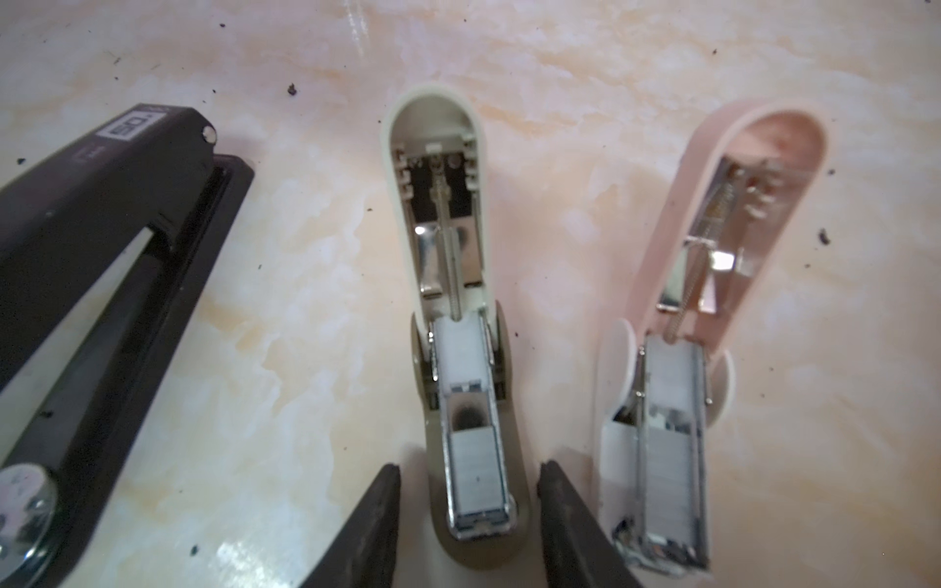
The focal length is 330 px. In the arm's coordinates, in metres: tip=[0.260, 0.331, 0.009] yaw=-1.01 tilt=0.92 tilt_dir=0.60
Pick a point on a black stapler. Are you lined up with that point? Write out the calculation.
Black stapler: at (101, 265)
Where the gripper would land if lowered vertically: (463, 482)
Offset right in the picture ≈ -0.110 m
Offset up in the picture ≈ 0.057 m
Picture right, in the arm's axes = (cos(yaw), sin(yaw)) = (cos(-1.01), sin(-1.01)) = (0.532, -0.847)
Picture up, in the arm's axes = (-sin(yaw), cos(yaw)) = (0.847, 0.532)
Move = offset right · picture right + offset up · picture up = -0.110 · (0.532, -0.847) + 0.057 · (0.847, 0.532) = (-0.010, 0.123) m
Goal = tip + move = (0.260, 0.331) + (-0.010, 0.123) = (0.250, 0.454) m
Distance to move = √((-0.010)² + 0.123²) = 0.123 m
Lined up (within 0.02 m)? 0.123 ≥ 0.02, so no
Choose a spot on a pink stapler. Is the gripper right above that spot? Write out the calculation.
Pink stapler: at (714, 285)
Where the gripper would land if lowered vertically: (463, 482)
Offset right in the picture ≈ 0.065 m
Offset up in the picture ≈ 0.041 m
Picture right, in the arm's axes = (cos(yaw), sin(yaw)) = (cos(-1.01), sin(-1.01)) = (0.532, -0.847)
Picture up, in the arm's axes = (-sin(yaw), cos(yaw)) = (0.847, 0.532)
Move = offset right · picture right + offset up · picture up = 0.065 · (0.532, -0.847) + 0.041 · (0.847, 0.532) = (0.069, -0.033) m
Goal = tip + move = (0.260, 0.331) + (0.069, -0.033) = (0.329, 0.298) m
Distance to move = √(0.069² + (-0.033)²) = 0.076 m
Lined up (within 0.02 m)? 0.076 ≥ 0.02, so no
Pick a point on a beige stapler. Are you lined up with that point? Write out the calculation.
Beige stapler: at (459, 327)
Where the gripper would land if lowered vertically: (463, 482)
Offset right in the picture ≈ 0.000 m
Offset up in the picture ≈ 0.038 m
Picture right, in the arm's axes = (cos(yaw), sin(yaw)) = (cos(-1.01), sin(-1.01)) = (0.532, -0.847)
Picture up, in the arm's axes = (-sin(yaw), cos(yaw)) = (0.847, 0.532)
Move = offset right · picture right + offset up · picture up = 0.000 · (0.532, -0.847) + 0.038 · (0.847, 0.532) = (0.032, 0.020) m
Goal = tip + move = (0.260, 0.331) + (0.032, 0.020) = (0.292, 0.351) m
Distance to move = √(0.032² + 0.020²) = 0.038 m
Lined up (within 0.02 m)? 0.038 ≥ 0.02, so no
